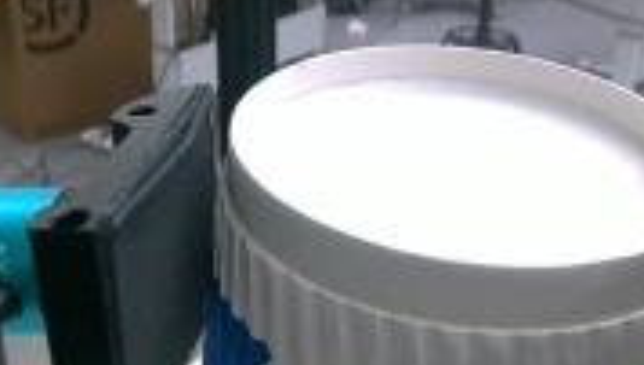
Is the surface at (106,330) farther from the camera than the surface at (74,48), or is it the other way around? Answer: The surface at (74,48).
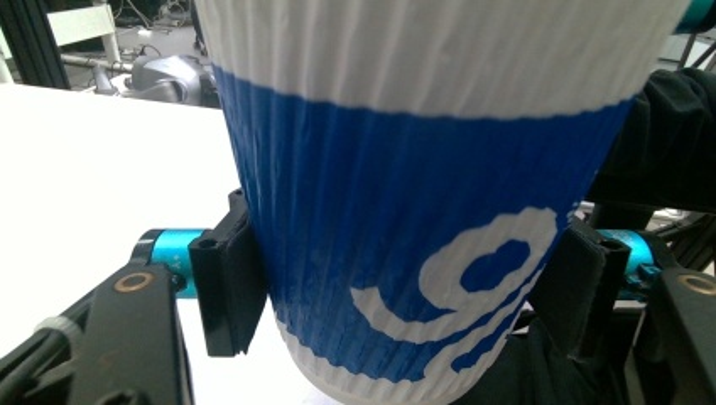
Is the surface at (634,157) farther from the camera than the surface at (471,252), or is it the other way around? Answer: The surface at (634,157).
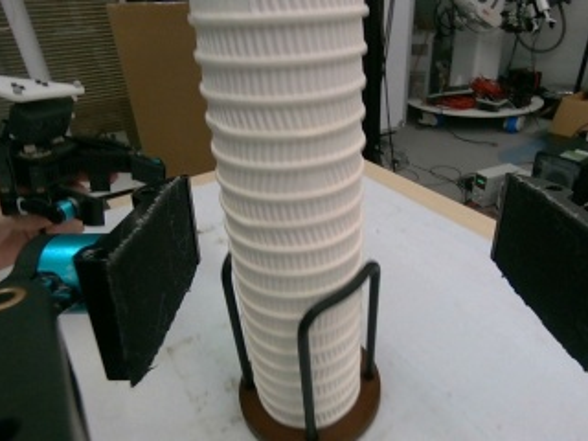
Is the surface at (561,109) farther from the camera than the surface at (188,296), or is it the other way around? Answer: The surface at (561,109).
